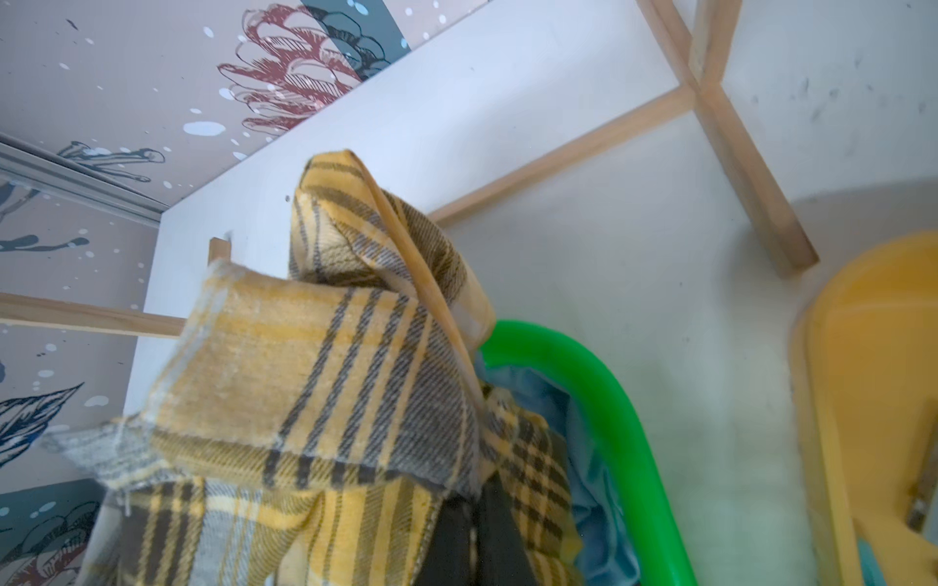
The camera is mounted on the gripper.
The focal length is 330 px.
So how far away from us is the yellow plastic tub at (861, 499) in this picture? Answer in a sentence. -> I'd estimate 16.3 centimeters.
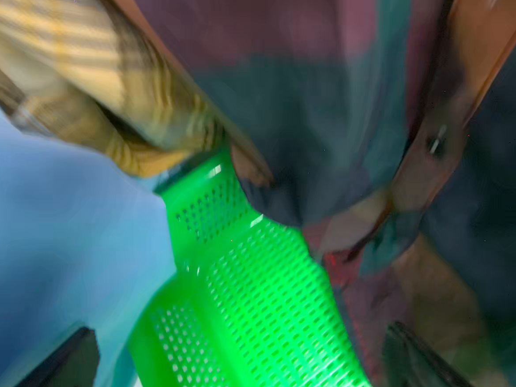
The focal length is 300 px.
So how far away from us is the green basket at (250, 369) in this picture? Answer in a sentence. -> I'd estimate 28.6 centimeters.
